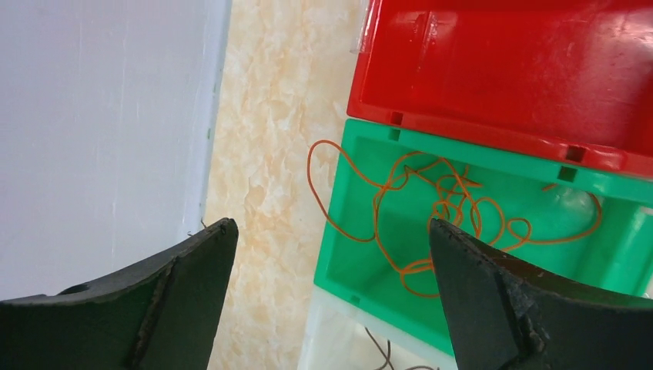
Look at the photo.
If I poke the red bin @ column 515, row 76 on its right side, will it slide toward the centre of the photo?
yes
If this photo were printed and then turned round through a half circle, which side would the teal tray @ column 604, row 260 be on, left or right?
left
